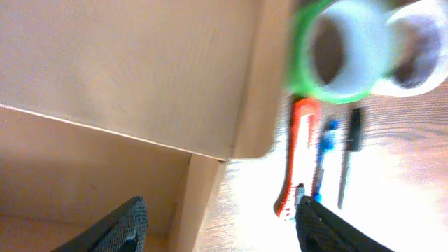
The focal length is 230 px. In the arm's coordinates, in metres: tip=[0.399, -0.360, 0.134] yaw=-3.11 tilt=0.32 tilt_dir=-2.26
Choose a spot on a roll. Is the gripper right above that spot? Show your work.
Roll: pixel (417, 23)
Going straight down, the gripper lands at: (208, 169)
Error right in the image ≈ 0.248 m
Error up in the image ≈ 0.113 m
Image right, in the arm's axes = (cos(yaw), sin(yaw)) = (cos(-3.11), sin(-3.11)) = (-1.000, -0.032)
Image up, in the arm's axes = (-sin(yaw), cos(yaw)) = (0.032, -1.000)
Move = error right × image right + error up × image up = 0.248 × (-1.000, -0.032) + 0.113 × (0.032, -1.000) = (-0.244, -0.121) m
New position = tip + move = (0.399, -0.360) + (-0.244, -0.121) = (0.155, -0.481) m
Length of the move = √((-0.244)² + (-0.121)²) = 0.272 m
Lined up (within 0.02 m)? 0.272 ≥ 0.02, so no
